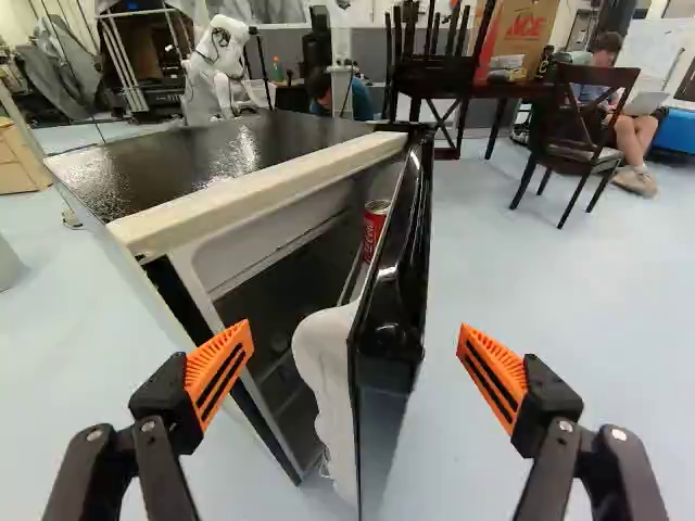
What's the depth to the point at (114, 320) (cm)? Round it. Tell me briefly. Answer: About 110 centimetres.
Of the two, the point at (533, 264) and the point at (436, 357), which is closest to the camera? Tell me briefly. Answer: Going with the point at (436, 357).
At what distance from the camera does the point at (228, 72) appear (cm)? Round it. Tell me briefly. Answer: It's 198 centimetres away.
